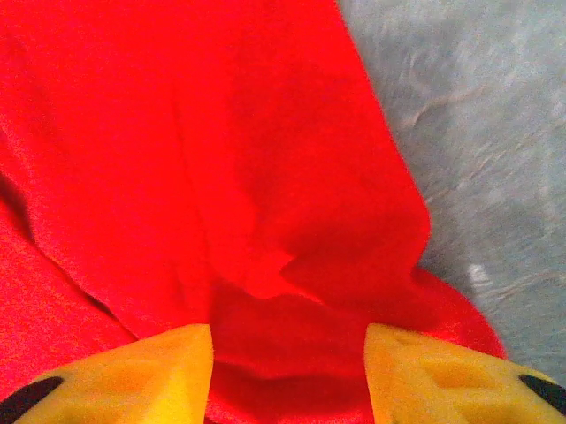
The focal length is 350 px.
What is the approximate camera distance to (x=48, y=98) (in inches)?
3.91

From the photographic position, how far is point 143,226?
10.5 cm

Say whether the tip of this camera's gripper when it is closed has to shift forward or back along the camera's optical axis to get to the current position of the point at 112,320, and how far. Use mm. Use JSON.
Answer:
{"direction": "forward", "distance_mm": 25}

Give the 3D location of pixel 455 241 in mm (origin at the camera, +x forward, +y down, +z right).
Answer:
(89, 8, 43)

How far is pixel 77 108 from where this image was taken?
0.098 meters

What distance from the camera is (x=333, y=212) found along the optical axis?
0.088 m

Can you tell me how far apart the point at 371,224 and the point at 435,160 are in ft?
0.072

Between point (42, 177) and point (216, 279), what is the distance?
0.201ft

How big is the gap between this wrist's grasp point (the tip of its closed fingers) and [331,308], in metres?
0.014

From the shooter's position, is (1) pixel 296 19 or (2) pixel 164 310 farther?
(2) pixel 164 310

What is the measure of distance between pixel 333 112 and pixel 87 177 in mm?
76

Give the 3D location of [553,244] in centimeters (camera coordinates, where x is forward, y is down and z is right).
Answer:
(8.3, 0.8, 6.4)

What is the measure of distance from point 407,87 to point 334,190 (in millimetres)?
29

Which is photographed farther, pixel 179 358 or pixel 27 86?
pixel 27 86

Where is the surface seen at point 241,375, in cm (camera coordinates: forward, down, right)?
(11.0, 5.3, -1.4)

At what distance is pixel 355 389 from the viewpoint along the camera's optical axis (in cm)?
10.1

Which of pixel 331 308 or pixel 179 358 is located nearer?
pixel 179 358

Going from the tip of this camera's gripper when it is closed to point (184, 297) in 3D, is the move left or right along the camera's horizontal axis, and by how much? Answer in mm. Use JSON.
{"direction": "left", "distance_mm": 32}

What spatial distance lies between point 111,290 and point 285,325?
0.056 metres

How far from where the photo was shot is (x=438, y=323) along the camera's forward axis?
8.7 centimetres

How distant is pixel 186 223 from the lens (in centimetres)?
10.2

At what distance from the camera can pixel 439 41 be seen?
7.6cm

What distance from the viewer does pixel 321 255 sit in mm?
92

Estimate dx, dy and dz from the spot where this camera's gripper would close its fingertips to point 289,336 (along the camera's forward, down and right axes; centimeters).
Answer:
(0.9, 0.3, 0.1)

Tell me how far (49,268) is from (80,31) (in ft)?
0.253
